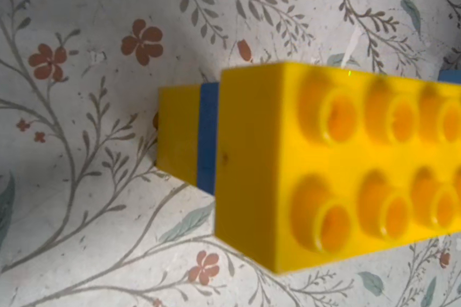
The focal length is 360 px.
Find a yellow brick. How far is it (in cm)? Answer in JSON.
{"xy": [351, 152], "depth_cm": 6.1}
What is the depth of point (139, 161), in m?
0.146
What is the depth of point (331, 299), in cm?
20.1
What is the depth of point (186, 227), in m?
0.157
